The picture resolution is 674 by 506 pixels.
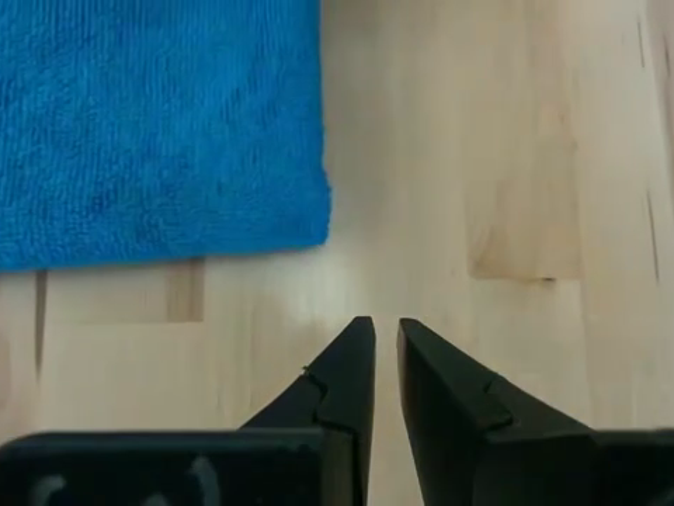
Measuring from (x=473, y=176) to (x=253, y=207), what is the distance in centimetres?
7.8

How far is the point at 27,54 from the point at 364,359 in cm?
13.4

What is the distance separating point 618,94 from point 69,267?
0.681 ft

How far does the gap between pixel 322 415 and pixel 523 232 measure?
125 mm

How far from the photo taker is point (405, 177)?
0.512ft

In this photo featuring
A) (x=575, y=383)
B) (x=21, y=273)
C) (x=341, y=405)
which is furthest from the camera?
(x=575, y=383)

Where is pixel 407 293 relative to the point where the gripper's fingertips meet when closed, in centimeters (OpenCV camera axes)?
(1.1, -0.7, 4.0)

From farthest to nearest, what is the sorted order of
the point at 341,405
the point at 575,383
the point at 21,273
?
1. the point at 575,383
2. the point at 21,273
3. the point at 341,405

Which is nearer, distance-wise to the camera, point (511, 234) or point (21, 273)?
point (21, 273)

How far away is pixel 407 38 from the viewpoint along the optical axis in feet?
0.541

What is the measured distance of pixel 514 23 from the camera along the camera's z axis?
175 millimetres

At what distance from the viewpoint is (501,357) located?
152 mm

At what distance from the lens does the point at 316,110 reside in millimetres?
148

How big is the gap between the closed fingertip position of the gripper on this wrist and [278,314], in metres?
0.044

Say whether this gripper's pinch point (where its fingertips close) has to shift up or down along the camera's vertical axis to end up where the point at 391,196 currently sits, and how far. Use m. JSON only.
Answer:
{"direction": "up", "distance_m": 0.039}

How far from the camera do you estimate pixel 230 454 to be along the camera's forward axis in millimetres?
35

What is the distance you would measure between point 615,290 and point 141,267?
0.164 metres

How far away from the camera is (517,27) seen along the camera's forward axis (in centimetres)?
17.5

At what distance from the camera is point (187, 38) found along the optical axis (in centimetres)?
14.3

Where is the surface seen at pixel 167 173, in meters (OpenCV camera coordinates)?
(-0.050, -0.024, 0.136)

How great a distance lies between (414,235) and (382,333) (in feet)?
0.114

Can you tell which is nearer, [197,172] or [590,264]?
[197,172]

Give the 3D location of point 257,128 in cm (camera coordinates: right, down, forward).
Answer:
(-2.5, -3.9, 14.3)

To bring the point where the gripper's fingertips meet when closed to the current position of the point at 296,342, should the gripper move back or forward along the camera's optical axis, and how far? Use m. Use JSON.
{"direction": "forward", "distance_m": 0.031}

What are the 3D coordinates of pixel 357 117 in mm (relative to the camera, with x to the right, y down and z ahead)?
(7, -46, 156)

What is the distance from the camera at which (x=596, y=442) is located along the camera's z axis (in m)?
0.034

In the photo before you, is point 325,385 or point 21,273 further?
point 21,273
